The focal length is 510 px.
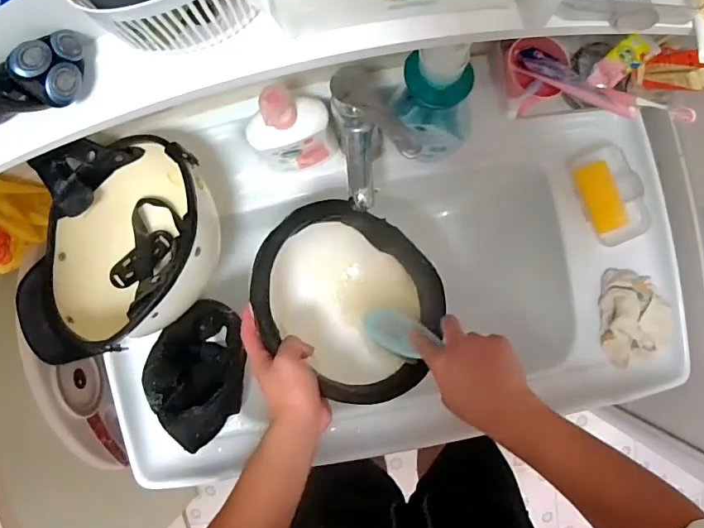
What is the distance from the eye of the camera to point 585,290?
655mm

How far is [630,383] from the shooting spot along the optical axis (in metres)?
0.639

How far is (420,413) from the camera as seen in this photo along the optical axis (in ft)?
1.809

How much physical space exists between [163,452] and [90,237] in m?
0.310

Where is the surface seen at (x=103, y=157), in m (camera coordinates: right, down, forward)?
(-0.300, -0.137, 0.566)

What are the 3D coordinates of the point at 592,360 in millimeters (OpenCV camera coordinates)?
(341, 128, 655)

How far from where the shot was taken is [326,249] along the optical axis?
2.162 ft

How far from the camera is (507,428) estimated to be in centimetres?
44.9

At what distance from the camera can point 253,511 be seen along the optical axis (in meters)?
0.422

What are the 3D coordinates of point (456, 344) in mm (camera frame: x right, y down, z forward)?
(107, 81, 511)

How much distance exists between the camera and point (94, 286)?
2.025ft

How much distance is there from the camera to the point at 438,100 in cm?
47.4

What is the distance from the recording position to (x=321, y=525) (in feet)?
2.237
